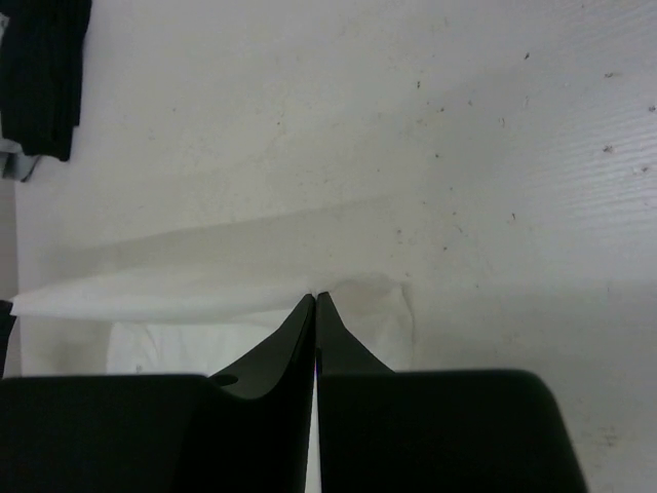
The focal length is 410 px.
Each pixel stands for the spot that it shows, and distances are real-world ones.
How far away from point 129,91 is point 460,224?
1.199ft

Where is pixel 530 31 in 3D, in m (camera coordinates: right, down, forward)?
(0.089, -0.097, 0.177)

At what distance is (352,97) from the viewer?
236 millimetres

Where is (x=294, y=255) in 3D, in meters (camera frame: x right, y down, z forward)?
(-0.023, 0.003, 0.263)

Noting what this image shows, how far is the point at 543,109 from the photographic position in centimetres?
17.4

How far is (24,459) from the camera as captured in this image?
30mm

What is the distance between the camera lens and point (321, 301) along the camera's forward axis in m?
0.14

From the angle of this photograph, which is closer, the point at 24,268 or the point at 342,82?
the point at 342,82

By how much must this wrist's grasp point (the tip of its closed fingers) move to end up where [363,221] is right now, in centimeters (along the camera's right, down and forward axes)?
(2.4, -3.6, 8.1)

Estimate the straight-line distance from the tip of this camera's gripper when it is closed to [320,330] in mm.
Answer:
43

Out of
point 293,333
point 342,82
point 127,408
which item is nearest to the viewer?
point 127,408

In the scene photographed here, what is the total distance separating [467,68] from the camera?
19.4 cm

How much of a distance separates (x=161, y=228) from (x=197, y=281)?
0.07m

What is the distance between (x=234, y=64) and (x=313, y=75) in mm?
83

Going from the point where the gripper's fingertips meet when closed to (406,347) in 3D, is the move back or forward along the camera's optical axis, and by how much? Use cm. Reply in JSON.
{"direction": "forward", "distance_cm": 6.4}

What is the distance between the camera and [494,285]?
0.611ft

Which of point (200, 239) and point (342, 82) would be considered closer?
point (342, 82)

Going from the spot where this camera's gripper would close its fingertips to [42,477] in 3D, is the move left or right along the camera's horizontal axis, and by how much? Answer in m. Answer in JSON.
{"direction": "left", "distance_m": 0.016}

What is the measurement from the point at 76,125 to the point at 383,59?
1.394 ft

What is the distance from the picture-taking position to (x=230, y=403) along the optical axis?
4.1 centimetres

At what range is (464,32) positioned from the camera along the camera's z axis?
0.641ft

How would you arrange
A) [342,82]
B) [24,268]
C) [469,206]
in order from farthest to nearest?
[24,268] → [342,82] → [469,206]

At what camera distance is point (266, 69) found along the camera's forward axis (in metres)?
0.28

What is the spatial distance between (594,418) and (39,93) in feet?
2.03

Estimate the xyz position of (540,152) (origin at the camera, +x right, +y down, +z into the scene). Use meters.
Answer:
(0.092, -0.043, 0.175)

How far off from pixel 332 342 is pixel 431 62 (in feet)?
0.55
